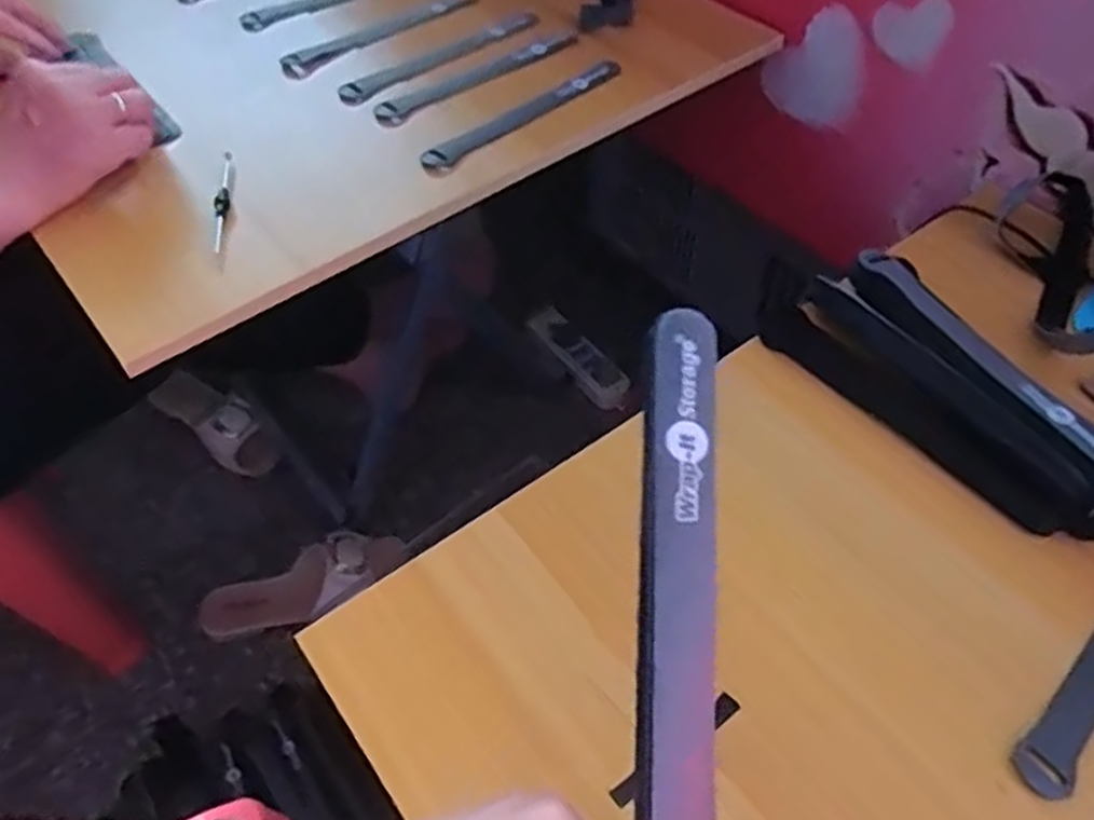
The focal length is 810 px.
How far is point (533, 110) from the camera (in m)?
0.630
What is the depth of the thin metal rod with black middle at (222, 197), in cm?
55.5
